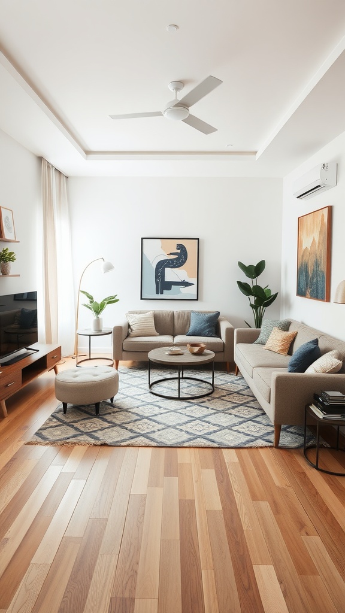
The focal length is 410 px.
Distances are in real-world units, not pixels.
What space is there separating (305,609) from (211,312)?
4.59 meters

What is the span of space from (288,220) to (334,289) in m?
2.08

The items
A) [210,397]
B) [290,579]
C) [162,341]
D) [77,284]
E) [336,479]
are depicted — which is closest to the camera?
[290,579]

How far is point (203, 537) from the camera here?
82.1 inches

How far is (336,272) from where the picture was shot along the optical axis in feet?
13.7

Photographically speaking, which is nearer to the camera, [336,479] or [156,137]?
[336,479]

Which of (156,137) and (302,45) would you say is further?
(156,137)

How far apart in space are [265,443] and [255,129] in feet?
10.7

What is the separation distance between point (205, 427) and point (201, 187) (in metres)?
4.05

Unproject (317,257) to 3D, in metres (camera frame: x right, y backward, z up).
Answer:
(1.65, -4.68, 0.55)

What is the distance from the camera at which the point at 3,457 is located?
116 inches

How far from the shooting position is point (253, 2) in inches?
94.3

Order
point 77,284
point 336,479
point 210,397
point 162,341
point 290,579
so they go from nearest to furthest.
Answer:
point 290,579
point 336,479
point 210,397
point 162,341
point 77,284

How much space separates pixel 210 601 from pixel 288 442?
1771mm

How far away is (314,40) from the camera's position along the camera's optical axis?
2.74 m

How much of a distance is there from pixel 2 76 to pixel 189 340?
3.62 metres

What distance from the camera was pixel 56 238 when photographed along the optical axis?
6012mm

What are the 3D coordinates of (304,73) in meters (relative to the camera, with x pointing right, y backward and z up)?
(1.03, -3.21, 1.81)

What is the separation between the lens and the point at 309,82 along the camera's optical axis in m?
3.27

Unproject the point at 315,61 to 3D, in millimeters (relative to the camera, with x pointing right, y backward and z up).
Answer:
(1048, -3008, 1792)

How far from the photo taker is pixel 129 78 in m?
3.34

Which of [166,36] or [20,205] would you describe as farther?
[20,205]

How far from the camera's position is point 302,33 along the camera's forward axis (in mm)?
2676
